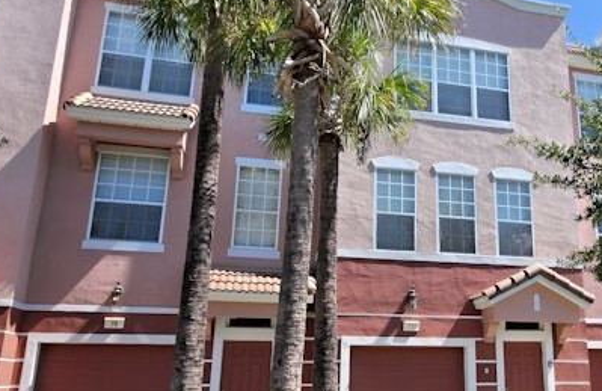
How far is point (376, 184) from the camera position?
50.4 feet

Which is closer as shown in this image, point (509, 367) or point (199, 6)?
point (199, 6)

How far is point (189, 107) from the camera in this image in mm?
15208

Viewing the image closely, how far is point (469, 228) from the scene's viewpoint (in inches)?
602

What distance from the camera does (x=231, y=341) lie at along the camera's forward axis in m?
14.5

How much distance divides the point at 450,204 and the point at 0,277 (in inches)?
406

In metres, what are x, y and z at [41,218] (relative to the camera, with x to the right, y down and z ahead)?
(-5.69, 0.53, 14.83)

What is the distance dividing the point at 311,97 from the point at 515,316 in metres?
8.59

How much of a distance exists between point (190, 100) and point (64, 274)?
16.7ft

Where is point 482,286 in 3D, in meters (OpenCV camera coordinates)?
(4.67, 2.34, 14.81)

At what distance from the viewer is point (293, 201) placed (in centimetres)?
765

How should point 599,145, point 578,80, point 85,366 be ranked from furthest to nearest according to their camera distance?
point 578,80, point 85,366, point 599,145

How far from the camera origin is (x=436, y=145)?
15758 millimetres

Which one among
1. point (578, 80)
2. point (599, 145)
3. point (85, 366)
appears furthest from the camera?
point (578, 80)

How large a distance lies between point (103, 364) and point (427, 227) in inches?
323

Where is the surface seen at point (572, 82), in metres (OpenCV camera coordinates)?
(8.31, -3.51, 17.24)

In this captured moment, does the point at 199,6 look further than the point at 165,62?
No

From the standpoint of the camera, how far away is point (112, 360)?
14.3 m

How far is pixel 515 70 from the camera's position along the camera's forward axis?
1658 centimetres

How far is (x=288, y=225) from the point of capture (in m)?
7.57

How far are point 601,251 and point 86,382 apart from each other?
11.3m

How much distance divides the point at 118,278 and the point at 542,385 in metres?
10.6

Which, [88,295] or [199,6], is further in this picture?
[88,295]
